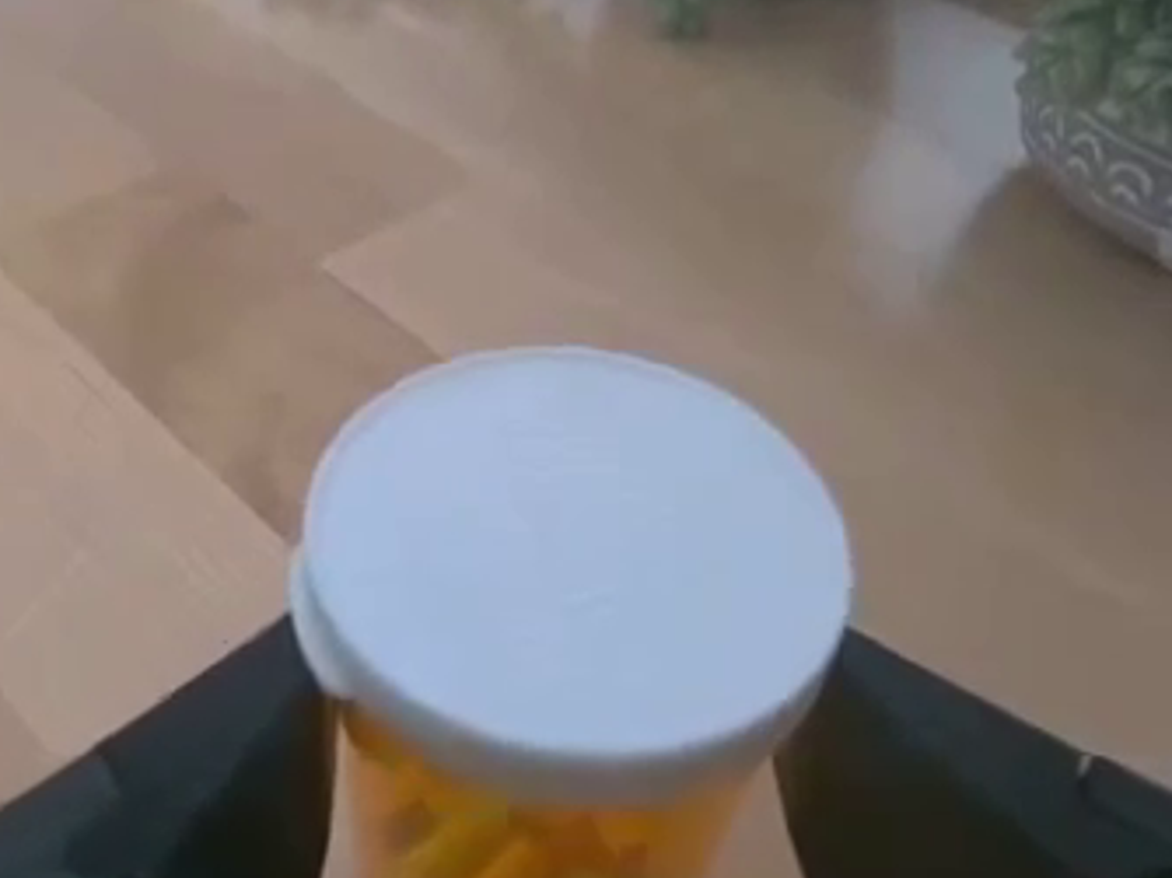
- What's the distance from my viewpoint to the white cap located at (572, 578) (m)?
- 0.088 metres
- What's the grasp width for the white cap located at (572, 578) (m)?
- 0.042 metres
